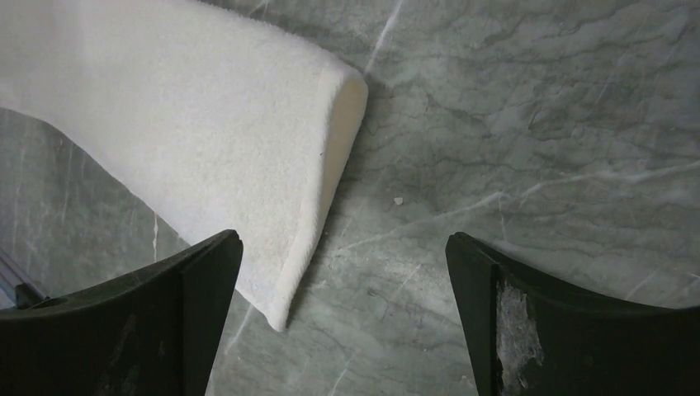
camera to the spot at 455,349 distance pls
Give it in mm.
The depth is 163 mm.
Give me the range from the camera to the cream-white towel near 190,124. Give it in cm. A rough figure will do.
It's roughly 24 cm from the lens.
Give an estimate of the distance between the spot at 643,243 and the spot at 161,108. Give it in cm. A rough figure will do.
I get 29 cm.
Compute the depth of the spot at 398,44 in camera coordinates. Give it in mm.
162 mm or so.
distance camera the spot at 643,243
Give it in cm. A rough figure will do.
It's roughly 12 cm from the lens.
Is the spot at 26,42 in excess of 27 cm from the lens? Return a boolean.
True
